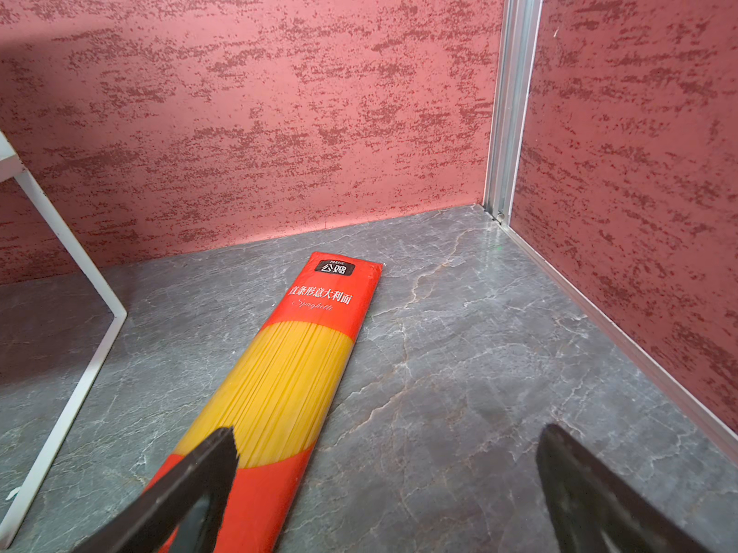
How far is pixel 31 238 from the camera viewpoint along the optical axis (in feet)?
1.408

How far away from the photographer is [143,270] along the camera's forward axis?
0.417 m

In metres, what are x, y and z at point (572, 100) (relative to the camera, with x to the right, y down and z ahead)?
(0.225, -0.181, 0.330)

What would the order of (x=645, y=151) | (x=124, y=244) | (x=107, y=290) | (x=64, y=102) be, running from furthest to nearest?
(x=124, y=244) > (x=64, y=102) > (x=107, y=290) > (x=645, y=151)

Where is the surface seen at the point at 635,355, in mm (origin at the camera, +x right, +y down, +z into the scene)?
(272, 75, 305)

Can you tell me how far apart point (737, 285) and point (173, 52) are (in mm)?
551

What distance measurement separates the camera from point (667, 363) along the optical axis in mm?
272

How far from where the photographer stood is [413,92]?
40.6 centimetres

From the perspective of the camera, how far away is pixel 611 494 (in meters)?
0.067

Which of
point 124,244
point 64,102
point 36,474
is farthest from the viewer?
point 124,244

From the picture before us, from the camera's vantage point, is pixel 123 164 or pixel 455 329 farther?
pixel 123 164

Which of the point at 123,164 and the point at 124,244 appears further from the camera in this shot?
the point at 124,244

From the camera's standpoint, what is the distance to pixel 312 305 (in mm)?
287

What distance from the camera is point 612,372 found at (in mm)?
227

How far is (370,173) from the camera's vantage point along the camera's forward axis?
45.5 centimetres

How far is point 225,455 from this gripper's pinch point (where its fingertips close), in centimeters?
4.6

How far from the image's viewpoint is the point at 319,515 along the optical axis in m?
0.185

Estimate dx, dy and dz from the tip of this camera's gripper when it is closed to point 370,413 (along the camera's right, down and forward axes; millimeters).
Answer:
(-3, 44, 134)

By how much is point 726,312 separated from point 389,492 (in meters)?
0.273

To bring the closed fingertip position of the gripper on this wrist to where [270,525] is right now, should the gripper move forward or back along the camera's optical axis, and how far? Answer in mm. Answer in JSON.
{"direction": "forward", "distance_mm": 75}

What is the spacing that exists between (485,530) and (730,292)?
23.7cm

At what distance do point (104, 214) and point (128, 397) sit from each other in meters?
0.274

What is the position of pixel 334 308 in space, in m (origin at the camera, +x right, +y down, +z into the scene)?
(-0.030, 0.026, 0.284)

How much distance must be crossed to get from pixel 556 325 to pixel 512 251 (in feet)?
0.382

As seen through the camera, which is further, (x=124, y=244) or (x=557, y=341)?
(x=124, y=244)

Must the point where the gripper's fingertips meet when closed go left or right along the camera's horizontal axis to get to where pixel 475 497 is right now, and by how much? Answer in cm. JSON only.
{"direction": "right", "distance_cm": 5.8}

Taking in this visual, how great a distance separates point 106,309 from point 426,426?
0.372 metres
